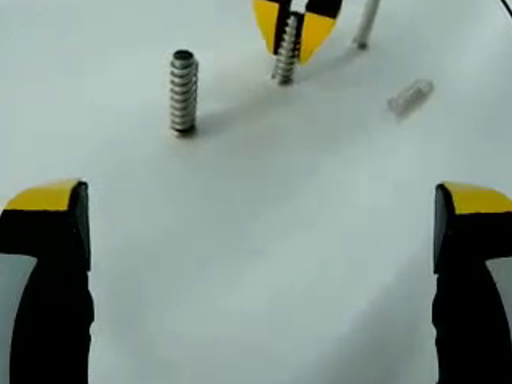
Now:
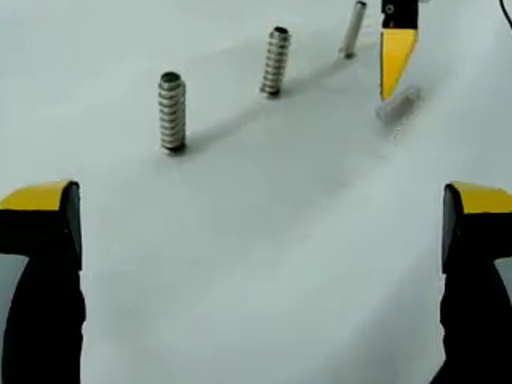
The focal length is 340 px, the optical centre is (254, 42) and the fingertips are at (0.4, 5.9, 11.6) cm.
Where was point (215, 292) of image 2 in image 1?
[219, 280]
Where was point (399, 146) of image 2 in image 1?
[407, 138]
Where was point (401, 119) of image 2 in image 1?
[412, 111]
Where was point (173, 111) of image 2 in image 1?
[185, 90]
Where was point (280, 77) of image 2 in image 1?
[292, 65]
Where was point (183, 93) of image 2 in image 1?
[195, 72]
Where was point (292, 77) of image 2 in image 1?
[304, 65]
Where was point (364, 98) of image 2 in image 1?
[375, 88]
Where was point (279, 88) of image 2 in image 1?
[290, 76]
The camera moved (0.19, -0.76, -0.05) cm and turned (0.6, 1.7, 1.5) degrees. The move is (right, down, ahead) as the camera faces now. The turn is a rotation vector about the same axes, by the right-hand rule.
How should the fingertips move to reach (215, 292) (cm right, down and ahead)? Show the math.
Same point in image 1: (219, 280)
Lens distortion: too large to triangulate
Depth ≈ 13.0 cm
Right of the camera ≈ -1.9 cm
Down from the camera ≈ 12.0 cm
Offset = (right, down, depth) − fingertips = (-1.9, 12.0, 13.0) − (0.4, 5.9, 11.6) = (-2.3, 6.1, 1.4) cm
Between the fingers? no
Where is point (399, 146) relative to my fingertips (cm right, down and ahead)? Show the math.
Same point in image 1: (407, 138)
Lens distortion: too large to triangulate
Depth ≈ 22.9 cm
Right of the camera ≈ 10.8 cm
Down from the camera ≈ 7.8 cm
Offset = (right, down, depth) − fingertips = (10.8, 7.8, 22.9) − (0.4, 5.9, 11.6) = (10.4, 1.9, 11.3) cm
Between the fingers? no
